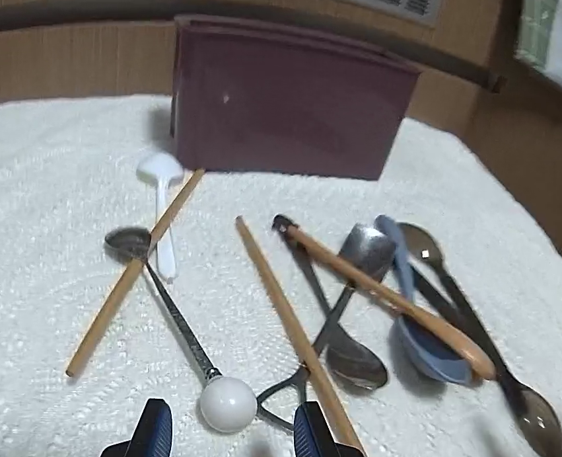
**Are the camera and the spot at pixel [405, 38] separated by more than 20 cm? Yes or no?**
Yes

**What's the distance to the spot at pixel [408, 206] from the camera position?**
Its depth is about 33.0 cm.

**59 cm — is the spot at pixel [253, 123] closer than that to the camera? Yes or no?**
Yes

**Which is farther out, the spot at pixel [426, 450] or the spot at pixel [514, 239]?**
Farther: the spot at pixel [514, 239]

